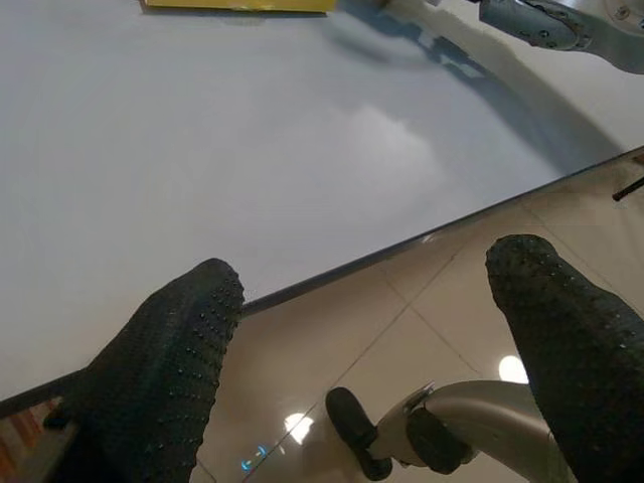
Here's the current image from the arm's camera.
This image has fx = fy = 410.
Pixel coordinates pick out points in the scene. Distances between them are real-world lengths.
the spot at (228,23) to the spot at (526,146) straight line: 18.0 centimeters
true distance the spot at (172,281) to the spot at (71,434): 3.1 centimeters
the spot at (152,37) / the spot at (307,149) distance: 9.4 centimeters
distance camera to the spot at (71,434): 5.3 centimeters
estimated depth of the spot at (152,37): 19.4 centimeters
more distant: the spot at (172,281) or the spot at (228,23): the spot at (228,23)
